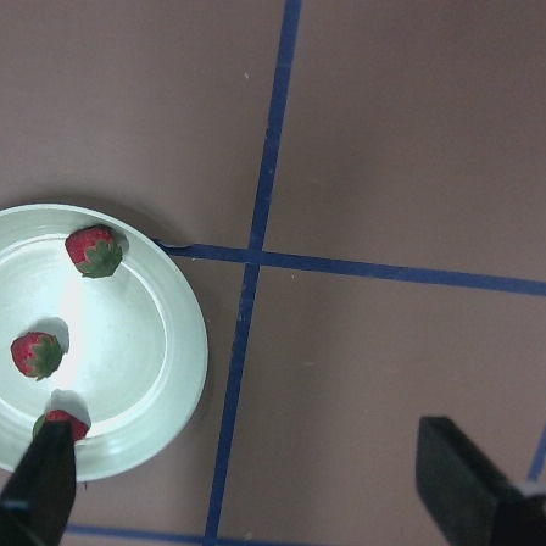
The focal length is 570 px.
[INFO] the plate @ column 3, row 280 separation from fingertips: 267 millimeters.
